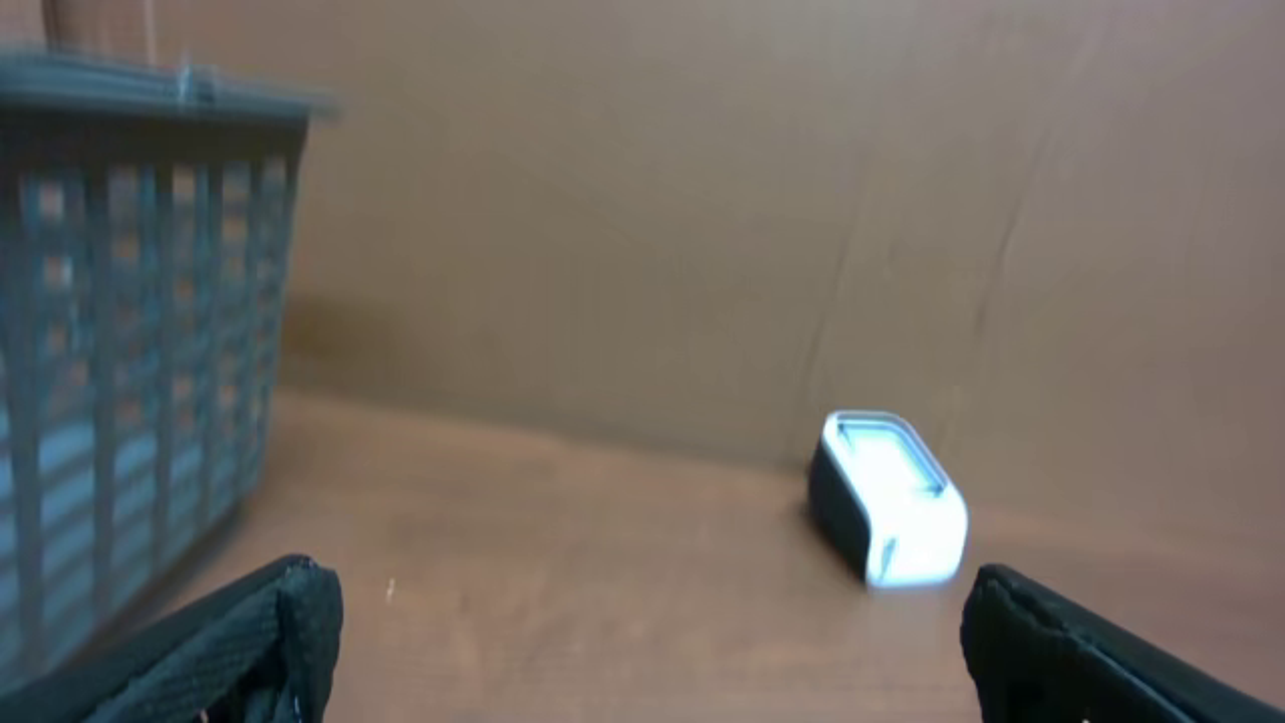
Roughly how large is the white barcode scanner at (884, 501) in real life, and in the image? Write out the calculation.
Physical size ≈ 14.9 cm
Edges: (827, 420), (939, 581)
Size in pixels = √((939 - 827)² + (581 - 420)²) = 196 px
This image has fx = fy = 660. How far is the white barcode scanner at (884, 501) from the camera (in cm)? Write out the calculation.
Distance from the camera = focal length · physical size / size in pixels = 660 · 14.9 / 196 = 50.2 cm
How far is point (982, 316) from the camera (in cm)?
60.8
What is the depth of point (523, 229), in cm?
60.3
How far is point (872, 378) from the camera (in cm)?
63.1
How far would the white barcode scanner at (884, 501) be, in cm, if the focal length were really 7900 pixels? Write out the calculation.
Distance from the camera = focal length · physical size / size in pixels = 7900 · 14.9 / 196 = 600.6 cm
